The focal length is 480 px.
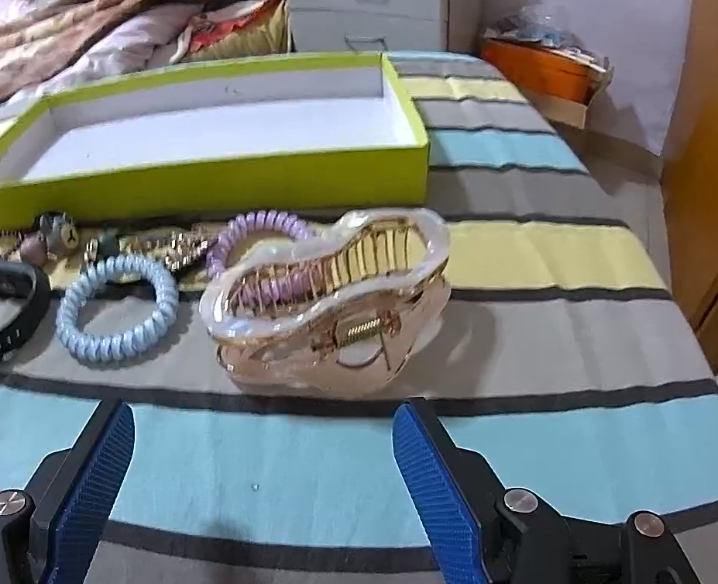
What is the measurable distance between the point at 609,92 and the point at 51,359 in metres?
1.501

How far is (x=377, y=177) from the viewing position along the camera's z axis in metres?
0.229

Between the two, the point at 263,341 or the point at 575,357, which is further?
the point at 575,357

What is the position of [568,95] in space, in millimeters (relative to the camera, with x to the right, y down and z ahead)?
(558, -485, 1069)

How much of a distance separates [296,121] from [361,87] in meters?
0.064

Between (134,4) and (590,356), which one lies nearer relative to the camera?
(590,356)

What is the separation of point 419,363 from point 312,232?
79 mm

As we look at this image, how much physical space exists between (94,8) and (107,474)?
1.256 metres

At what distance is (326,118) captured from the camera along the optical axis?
311 millimetres

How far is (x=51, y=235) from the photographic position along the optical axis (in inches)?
7.78

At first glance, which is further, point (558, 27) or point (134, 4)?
point (558, 27)

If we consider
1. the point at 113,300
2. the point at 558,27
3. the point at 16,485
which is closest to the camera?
the point at 16,485

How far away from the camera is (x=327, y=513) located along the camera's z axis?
0.131m

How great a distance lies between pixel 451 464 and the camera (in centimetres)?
9.1

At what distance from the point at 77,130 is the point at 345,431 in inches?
12.78

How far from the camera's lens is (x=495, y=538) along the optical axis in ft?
0.241

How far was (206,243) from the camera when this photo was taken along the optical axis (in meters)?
0.209

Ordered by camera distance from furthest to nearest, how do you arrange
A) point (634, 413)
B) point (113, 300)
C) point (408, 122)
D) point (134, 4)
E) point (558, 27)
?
1. point (558, 27)
2. point (134, 4)
3. point (408, 122)
4. point (113, 300)
5. point (634, 413)

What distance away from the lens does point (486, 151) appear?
284 mm

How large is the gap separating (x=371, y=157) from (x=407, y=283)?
93mm

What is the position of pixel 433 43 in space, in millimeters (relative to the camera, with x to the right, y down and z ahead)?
(183, -530, 929)

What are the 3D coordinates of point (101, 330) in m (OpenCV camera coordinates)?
(-0.105, 0.017, 0.176)

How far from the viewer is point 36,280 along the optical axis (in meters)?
0.177
